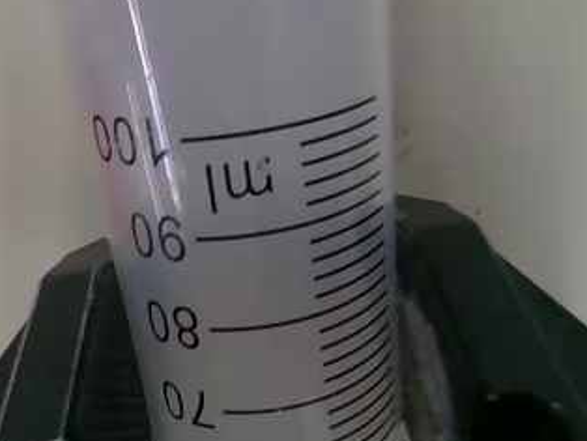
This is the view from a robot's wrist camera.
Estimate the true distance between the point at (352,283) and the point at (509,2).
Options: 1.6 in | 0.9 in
1.6 in
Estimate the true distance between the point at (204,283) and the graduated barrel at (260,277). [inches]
0.2 in
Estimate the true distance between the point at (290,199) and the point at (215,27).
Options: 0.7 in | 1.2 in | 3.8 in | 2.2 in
0.7 in
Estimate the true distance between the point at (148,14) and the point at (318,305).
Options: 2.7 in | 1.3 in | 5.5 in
1.3 in
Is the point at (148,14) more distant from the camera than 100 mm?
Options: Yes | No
No
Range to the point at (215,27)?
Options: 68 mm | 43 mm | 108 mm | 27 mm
68 mm
